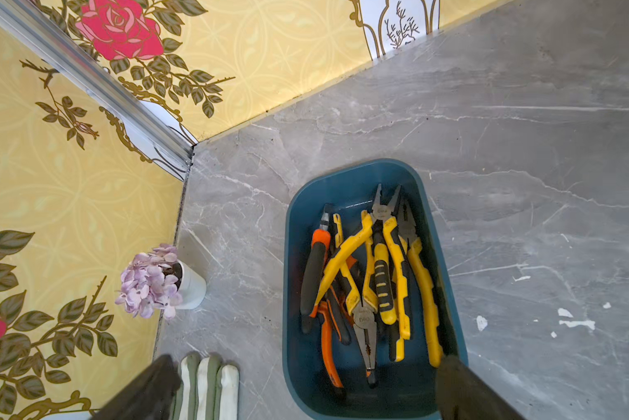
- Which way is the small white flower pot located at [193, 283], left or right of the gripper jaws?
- Left
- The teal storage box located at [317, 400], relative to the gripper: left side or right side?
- Right
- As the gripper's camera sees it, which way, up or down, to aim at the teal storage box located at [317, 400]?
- Down
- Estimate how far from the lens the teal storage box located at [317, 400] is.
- 10.4 inches
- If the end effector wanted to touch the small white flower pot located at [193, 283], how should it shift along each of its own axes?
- 6.5 inches to the left, 7.4 inches down, 10.5 inches forward
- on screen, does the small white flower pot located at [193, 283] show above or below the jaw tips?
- Above
